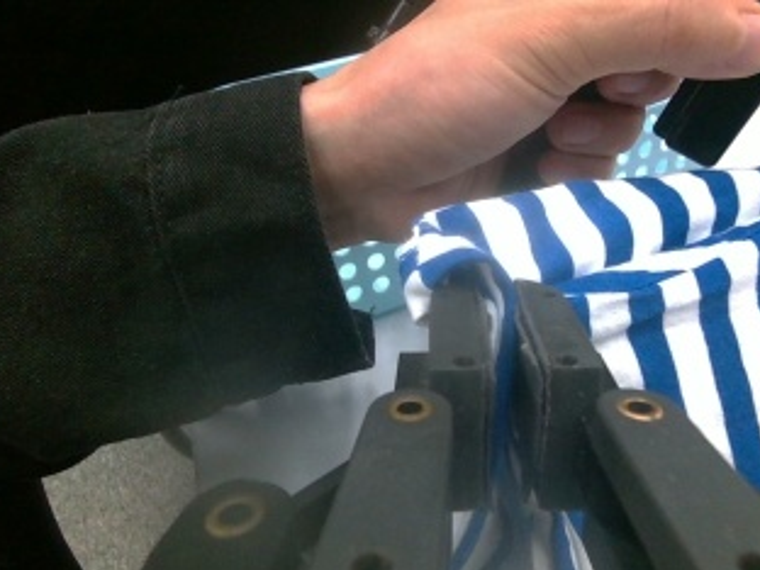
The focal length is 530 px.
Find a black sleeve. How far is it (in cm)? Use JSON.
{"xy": [135, 291], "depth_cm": 15.4}
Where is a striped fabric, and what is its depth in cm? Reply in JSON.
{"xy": [758, 283], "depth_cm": 16.9}
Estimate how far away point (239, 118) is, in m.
0.15
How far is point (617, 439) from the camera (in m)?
0.06
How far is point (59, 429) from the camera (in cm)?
16.7
